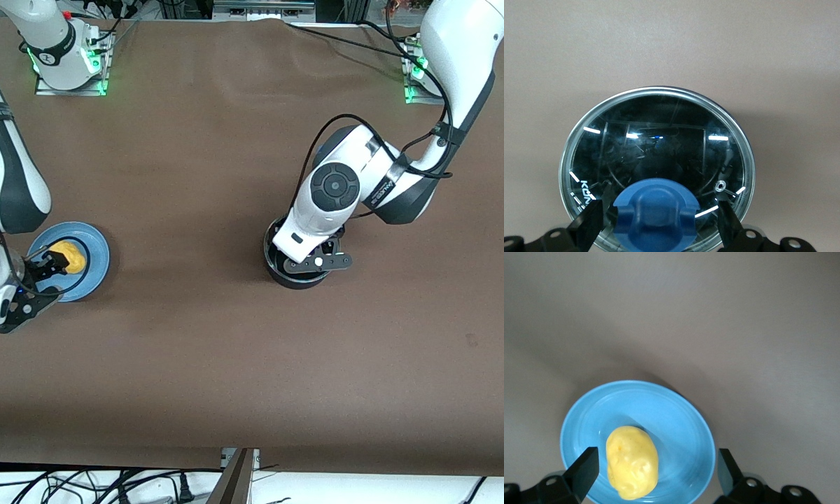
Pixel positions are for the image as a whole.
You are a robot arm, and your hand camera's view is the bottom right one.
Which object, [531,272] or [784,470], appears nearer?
[531,272]

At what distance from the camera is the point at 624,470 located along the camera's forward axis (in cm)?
22.3

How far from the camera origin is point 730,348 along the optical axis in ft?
0.787

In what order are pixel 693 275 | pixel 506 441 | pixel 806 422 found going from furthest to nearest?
1. pixel 506 441
2. pixel 806 422
3. pixel 693 275

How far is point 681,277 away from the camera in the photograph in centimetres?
22.6

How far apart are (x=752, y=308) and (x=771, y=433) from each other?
6.22 inches

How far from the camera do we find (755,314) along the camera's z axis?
0.229 m

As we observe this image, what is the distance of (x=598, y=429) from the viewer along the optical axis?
0.267 metres

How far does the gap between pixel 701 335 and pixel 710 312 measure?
28mm

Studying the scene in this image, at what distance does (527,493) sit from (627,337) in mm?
180

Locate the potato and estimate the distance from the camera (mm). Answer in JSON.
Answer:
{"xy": [631, 462], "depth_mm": 223}

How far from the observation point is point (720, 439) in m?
0.267

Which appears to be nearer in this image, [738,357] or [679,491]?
[738,357]

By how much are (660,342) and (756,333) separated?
11.2 cm

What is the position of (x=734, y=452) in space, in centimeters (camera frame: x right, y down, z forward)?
(8.1, 9.9, 27.0)

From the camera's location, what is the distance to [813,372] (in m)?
0.240

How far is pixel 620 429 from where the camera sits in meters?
0.242

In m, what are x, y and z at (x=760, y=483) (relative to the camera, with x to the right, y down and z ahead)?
(0.045, 0.054, 0.104)
